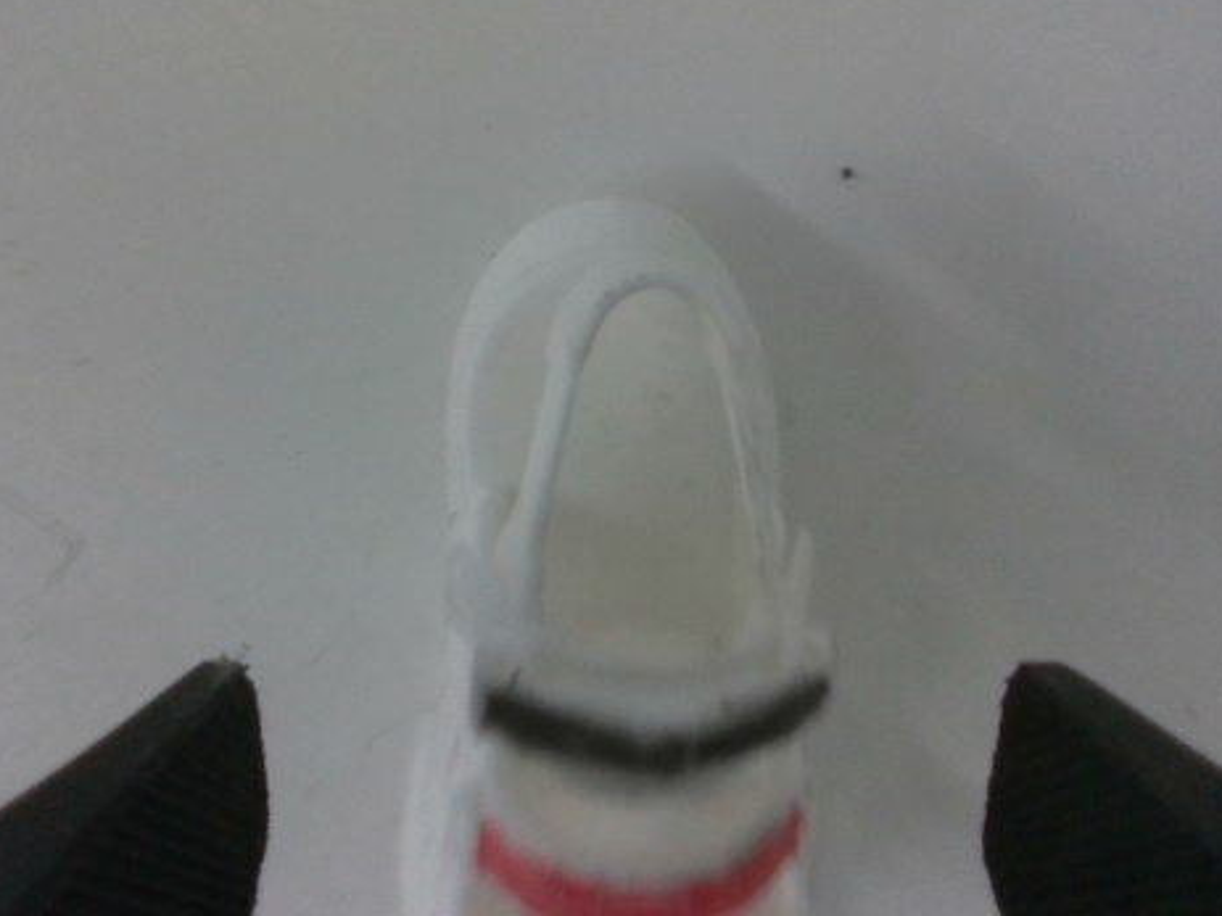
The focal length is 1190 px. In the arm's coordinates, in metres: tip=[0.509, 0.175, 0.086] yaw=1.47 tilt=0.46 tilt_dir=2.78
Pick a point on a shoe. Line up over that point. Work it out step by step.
Shoe: at (626, 624)
Spot straight below the gripper: (558, 705)
Offset right in the image ≈ 0.011 m
Offset up in the image ≈ 0.011 m
Image right, in the arm's axes = (cos(yaw), sin(yaw)) = (cos(1.47), sin(1.47)) = (0.101, 0.995)
Image up, in the arm's axes = (-sin(yaw), cos(yaw)) = (-0.995, 0.101)
Move = offset right × image right + offset up × image up = 0.011 × (0.101, 0.995) + 0.011 × (-0.995, 0.101) = (-0.010, 0.012) m
Target = tip + move = (0.509, 0.175) + (-0.010, 0.012) = (0.499, 0.187) m
Length of the move = √((-0.010)² + 0.012²) = 0.016 m
Lined up to begin with (within 0.02 m)? 0.016 < 0.02, so yes
